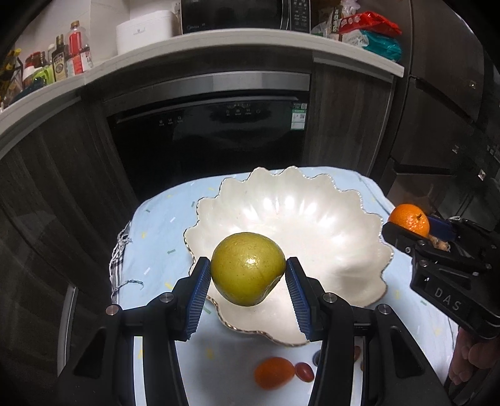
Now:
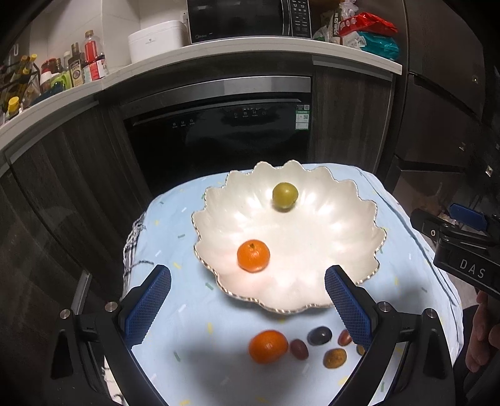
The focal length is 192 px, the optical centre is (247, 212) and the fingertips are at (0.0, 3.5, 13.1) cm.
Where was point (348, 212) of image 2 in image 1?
[351, 224]
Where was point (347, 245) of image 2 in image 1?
[351, 261]
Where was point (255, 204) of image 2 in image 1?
[251, 215]
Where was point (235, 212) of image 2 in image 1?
[231, 226]
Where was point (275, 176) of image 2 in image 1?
[272, 184]
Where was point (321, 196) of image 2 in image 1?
[322, 206]
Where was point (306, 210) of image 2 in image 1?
[306, 221]
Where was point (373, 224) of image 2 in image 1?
[378, 239]
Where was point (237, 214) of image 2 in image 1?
[233, 228]
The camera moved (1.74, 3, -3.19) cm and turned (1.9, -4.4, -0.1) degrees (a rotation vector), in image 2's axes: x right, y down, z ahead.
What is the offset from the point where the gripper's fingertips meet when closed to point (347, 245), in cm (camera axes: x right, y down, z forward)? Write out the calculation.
Same point in image 1: (351, 261)
Lens distortion: too large to triangulate
Depth: about 27.3 cm
Right of the camera: about 15.9 cm
Down from the camera: about 5.2 cm
From the fingertips = (right, down, depth) - fingertips = (15.9, 5.2, 27.3) - (0.0, 3.5, 13.1) = (15.9, 1.7, 14.2) cm
If I closed now, would that point be between the fingertips? no
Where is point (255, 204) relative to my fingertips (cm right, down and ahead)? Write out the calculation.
Same point in image 1: (251, 215)
Lens distortion: small
With the camera's turn undone = (251, 215) rotated by (-1.9, 4.4, 0.1) degrees = (266, 221)
Disparity in y = 221 - 204 = 17 px
Pixels from centre = 221 - 212 = 9 px
Depth = (focal length * move down - pixels from centre * move ahead) / disparity = (192 * 3 - 9 * (-3.19)) / 17 = (576 - (-28.71)) / 17 = 604.71 / 17 = 35.6 cm
Right of the camera = (x - centre x) * depth / focal length = (255 - 247) * 35.6 / 192 = 1.5 cm
Down from the camera = (y - centre y) * depth / focal length = (204 - 212) * 35.6 / 192 = -1.5 cm
From the fingertips = (right, down, depth) - fingertips = (1.5, -1.5, 35.6) - (0.0, 3.5, 13.1) = (1.5, -5.0, 22.5) cm
If I closed now, would that point be between the fingertips? no
